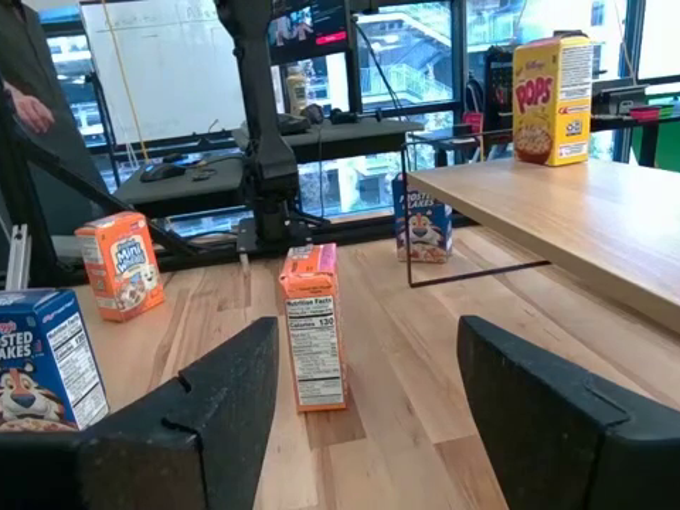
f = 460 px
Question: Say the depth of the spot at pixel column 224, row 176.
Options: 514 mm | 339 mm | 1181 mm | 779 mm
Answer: 1181 mm

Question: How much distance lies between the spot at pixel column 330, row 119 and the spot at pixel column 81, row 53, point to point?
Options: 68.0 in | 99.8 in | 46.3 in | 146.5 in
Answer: 68.0 in

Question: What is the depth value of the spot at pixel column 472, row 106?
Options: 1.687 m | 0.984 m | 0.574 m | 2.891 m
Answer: 2.891 m

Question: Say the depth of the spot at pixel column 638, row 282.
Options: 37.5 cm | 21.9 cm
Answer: 21.9 cm

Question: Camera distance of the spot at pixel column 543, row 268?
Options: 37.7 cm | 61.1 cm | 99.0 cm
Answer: 61.1 cm

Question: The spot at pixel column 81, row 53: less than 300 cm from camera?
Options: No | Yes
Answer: Yes

